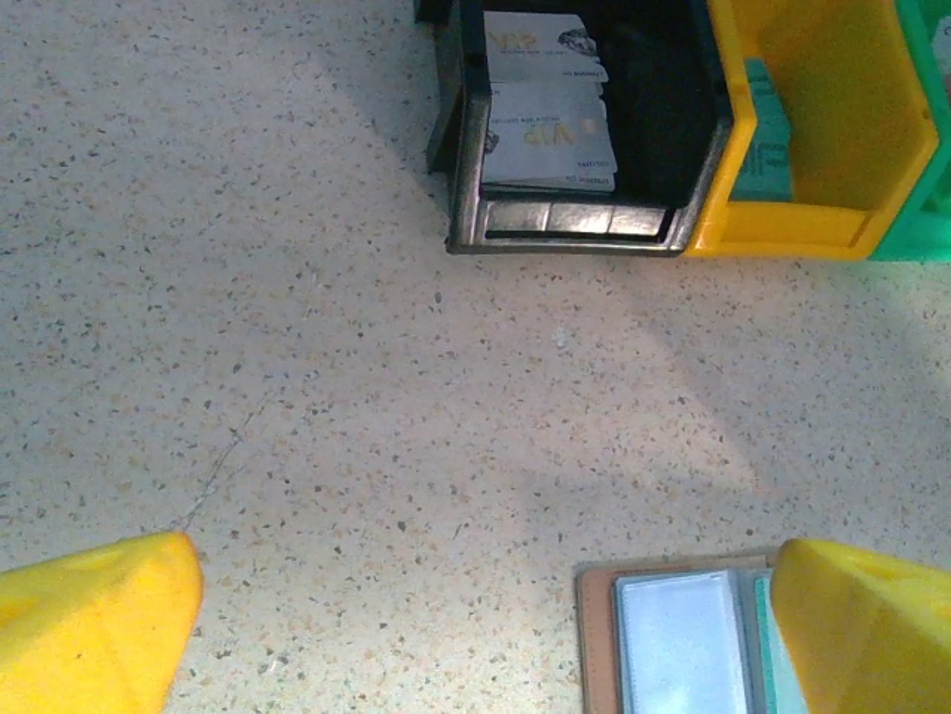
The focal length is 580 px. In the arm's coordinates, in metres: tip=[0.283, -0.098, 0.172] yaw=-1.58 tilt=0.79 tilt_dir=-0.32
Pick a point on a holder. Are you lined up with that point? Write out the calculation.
Holder: at (676, 647)
Spot straight below the gripper: (368, 537)
Error right in the image: about 0.138 m
Error up in the image: about -0.048 m
Image right, in the arm's axes = (cos(yaw), sin(yaw)) = (cos(-1.58), sin(-1.58)) = (-0.009, -1.000)
Image up, in the arm's axes = (-sin(yaw), cos(yaw)) = (1.000, -0.009)
Move = error right * image right + error up * image up = 0.138 * (-0.009, -1.000) + (-0.048) * (1.000, -0.009) = (-0.049, -0.138) m
New position = tip + move = (0.283, -0.098) + (-0.049, -0.138) = (0.234, -0.236) m
Distance to move = sqrt((-0.049)^2 + (-0.138)^2) = 0.146 m
Lined up (within 0.02 m)? 0.146 >= 0.02, so no
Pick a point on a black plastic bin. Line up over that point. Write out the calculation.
Black plastic bin: at (572, 223)
Spot straight below the gripper: (368, 537)
Error right in the image: about 0.078 m
Error up in the image: about 0.135 m
Image right, in the arm's axes = (cos(yaw), sin(yaw)) = (cos(-1.58), sin(-1.58)) = (-0.009, -1.000)
Image up, in the arm's axes = (-sin(yaw), cos(yaw)) = (1.000, -0.009)
Move = error right * image right + error up * image up = 0.078 * (-0.009, -1.000) + 0.135 * (1.000, -0.009) = (0.134, -0.079) m
New position = tip + move = (0.283, -0.098) + (0.134, -0.079) = (0.417, -0.177) m
Distance to move = sqrt(0.134^2 + (-0.079)^2) = 0.156 m
Lined up before the move (within 0.02 m)? 0.156 >= 0.02, so no
